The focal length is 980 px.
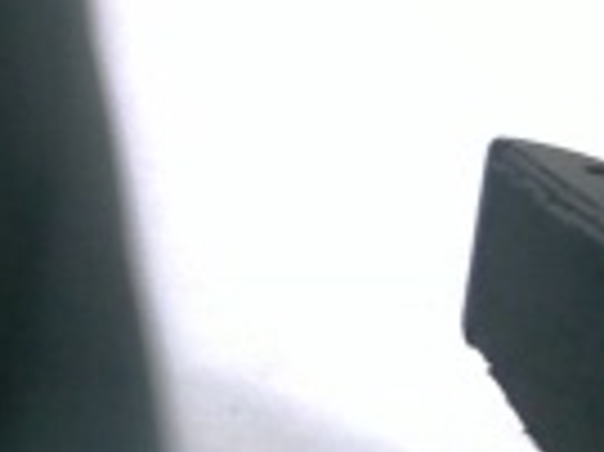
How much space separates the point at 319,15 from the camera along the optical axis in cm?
18.5

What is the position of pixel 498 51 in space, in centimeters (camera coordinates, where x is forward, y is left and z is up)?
(18.7, -3.4, 3.2)

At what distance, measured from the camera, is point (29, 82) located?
6.25 inches

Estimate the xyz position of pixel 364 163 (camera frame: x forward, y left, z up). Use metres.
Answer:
(0.172, -0.009, 0.011)

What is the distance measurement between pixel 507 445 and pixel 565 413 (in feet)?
0.205

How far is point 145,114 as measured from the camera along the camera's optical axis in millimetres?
167

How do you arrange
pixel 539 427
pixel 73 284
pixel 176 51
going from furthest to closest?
1. pixel 176 51
2. pixel 73 284
3. pixel 539 427

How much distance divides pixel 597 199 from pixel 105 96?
9.4 centimetres

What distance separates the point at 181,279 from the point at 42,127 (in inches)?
1.34

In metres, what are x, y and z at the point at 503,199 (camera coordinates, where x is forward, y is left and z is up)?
(0.100, -0.018, 0.003)

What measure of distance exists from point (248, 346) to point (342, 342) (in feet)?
0.047

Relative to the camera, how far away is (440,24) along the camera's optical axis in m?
0.188

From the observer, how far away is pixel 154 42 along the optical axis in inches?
6.91

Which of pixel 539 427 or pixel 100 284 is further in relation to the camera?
pixel 100 284

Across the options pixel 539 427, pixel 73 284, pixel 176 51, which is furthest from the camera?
pixel 176 51

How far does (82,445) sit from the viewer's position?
125 mm

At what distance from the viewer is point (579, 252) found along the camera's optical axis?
0.090 metres

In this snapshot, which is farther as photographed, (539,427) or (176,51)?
(176,51)

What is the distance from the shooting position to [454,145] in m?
0.176

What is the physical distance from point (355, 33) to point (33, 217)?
0.235 feet

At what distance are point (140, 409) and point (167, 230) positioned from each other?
35 mm

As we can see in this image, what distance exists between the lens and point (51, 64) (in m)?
0.161
